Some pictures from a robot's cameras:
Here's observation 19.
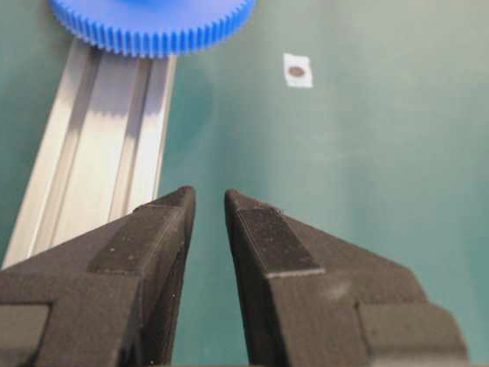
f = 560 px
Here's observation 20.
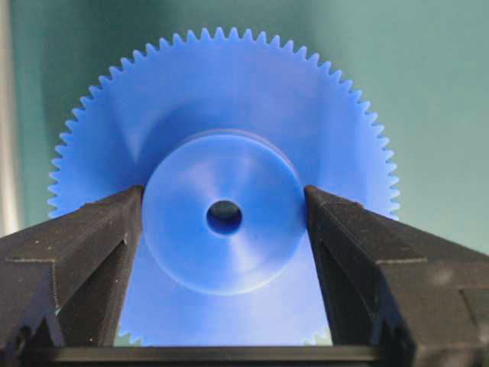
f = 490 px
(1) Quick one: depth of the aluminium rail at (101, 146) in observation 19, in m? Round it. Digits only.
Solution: 0.31
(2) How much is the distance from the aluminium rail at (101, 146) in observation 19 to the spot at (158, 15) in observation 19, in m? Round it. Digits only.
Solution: 0.08
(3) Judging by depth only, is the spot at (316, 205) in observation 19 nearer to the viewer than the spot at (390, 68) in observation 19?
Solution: Yep.
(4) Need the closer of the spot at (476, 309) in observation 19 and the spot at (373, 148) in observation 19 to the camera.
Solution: spot at (476, 309) in observation 19
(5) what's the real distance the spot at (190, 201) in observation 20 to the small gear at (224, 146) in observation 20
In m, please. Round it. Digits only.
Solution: 0.02
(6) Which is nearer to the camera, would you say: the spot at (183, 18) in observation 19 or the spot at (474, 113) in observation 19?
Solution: spot at (183, 18) in observation 19
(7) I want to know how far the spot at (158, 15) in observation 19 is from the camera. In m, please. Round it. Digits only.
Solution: 0.32
